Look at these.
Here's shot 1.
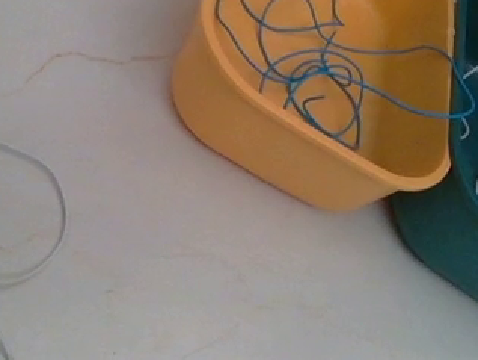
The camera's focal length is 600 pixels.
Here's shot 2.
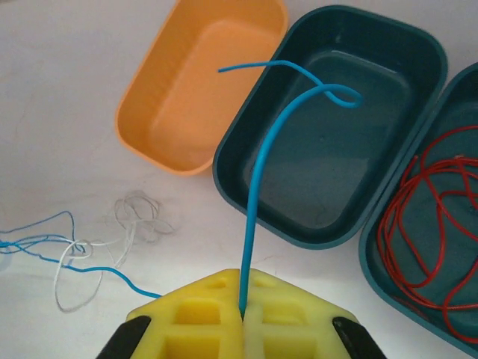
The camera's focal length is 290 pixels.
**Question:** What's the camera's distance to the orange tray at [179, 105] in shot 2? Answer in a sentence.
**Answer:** The orange tray at [179, 105] in shot 2 sits 16.6 inches from the camera.

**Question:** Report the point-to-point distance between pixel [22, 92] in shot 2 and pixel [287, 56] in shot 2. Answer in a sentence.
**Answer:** Pixel [22, 92] in shot 2 and pixel [287, 56] in shot 2 are 19.7 inches apart.

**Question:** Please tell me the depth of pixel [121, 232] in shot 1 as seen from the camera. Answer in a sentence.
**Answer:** The z-distance from the camera to pixel [121, 232] in shot 1 is 11.1 inches.

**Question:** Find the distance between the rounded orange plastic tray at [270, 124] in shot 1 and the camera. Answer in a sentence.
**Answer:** The depth at the rounded orange plastic tray at [270, 124] in shot 1 is 11.3 inches.

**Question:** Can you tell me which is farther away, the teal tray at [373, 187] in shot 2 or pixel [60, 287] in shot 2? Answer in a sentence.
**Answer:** Looking at the teal tray at [373, 187] in shot 2 and pixel [60, 287] in shot 2, the one further back is pixel [60, 287] in shot 2.

